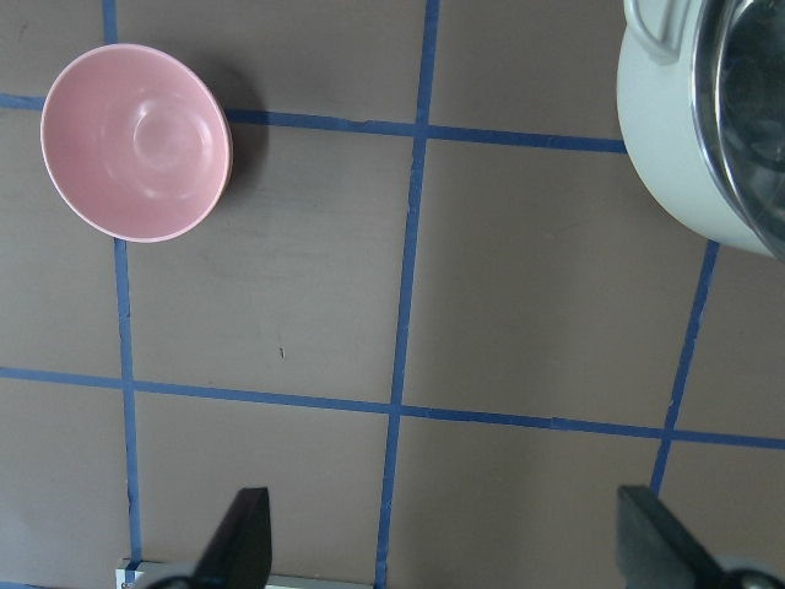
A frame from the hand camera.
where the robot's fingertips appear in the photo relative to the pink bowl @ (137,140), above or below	below
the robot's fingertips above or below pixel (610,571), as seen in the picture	above
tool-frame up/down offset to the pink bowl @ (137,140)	up 5.8 inches
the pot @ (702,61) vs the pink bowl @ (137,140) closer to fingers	the pot
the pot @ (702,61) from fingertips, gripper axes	right 5.9 inches / up 6.6 inches / forward 6.2 inches
